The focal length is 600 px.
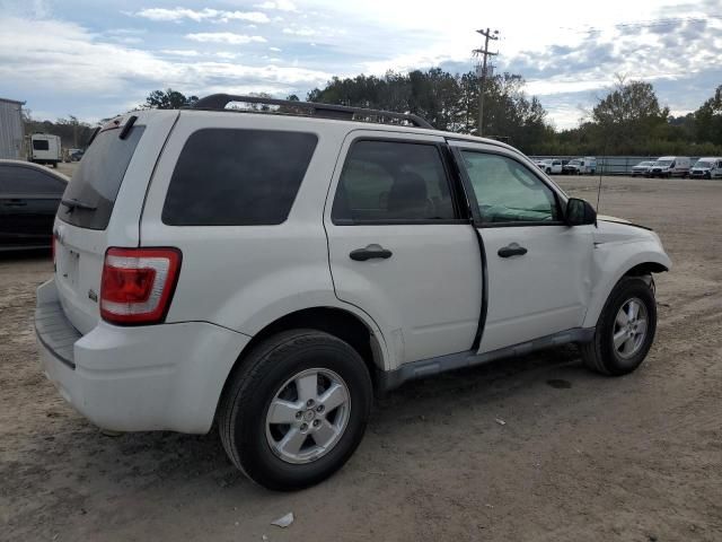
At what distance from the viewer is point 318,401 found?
9.84 feet

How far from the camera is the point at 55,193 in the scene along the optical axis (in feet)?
30.6

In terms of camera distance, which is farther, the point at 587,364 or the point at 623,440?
the point at 587,364

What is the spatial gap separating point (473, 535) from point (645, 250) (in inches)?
115

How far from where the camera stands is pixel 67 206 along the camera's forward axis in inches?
130

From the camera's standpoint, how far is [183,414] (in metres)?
2.68

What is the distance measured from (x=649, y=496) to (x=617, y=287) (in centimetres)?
190

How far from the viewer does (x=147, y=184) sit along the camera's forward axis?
8.57 feet

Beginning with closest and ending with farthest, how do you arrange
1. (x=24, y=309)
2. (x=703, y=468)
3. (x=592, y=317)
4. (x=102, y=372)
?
(x=102, y=372) < (x=703, y=468) < (x=592, y=317) < (x=24, y=309)

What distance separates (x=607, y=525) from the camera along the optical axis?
2799 millimetres

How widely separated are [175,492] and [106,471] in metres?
0.48

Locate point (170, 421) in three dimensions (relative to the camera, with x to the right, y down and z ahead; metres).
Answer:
(-0.86, 0.68, 2.68)

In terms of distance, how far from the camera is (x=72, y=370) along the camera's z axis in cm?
266

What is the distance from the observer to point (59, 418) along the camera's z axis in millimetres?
3873

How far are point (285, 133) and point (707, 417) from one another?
3.32m

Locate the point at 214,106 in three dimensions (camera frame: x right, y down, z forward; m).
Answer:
(-0.73, -0.82, 2.98)

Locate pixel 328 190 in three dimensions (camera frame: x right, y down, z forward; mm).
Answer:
(-165, -415, 3064)

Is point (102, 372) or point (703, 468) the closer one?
point (102, 372)

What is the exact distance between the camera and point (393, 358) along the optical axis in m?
3.32

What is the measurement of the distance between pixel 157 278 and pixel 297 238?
688 millimetres

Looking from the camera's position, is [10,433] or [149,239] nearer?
[149,239]

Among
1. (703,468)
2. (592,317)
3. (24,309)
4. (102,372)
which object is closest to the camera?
(102,372)

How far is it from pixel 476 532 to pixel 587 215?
2.34 m
